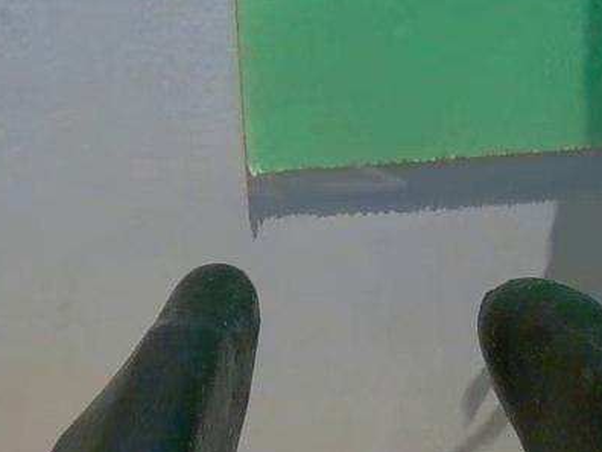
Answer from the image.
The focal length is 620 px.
From where the picture was taken, point x=266, y=157 is about 28 cm away.
Relative to the camera, point x=268, y=155 sits at a depth of 28 cm.
Point x=485, y=197 is at a depth of 33 cm.
Of point x=172, y=414 and point x=510, y=311, the one sitting further away is point x=510, y=311.
